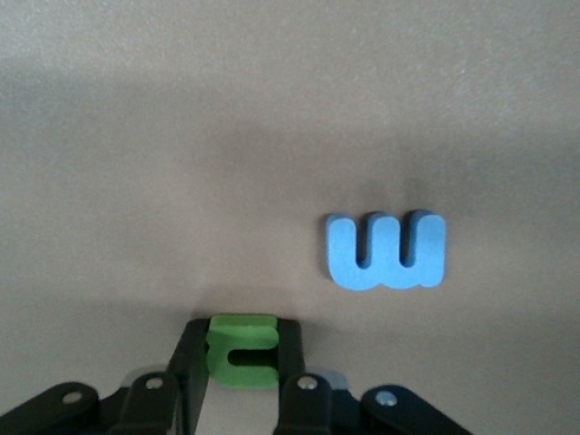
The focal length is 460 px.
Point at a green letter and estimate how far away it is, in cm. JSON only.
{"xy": [242, 348], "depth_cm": 15.0}
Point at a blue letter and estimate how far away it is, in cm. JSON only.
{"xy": [386, 250], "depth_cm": 14.3}
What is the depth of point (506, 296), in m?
0.153
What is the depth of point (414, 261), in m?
0.143
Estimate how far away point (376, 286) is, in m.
0.153
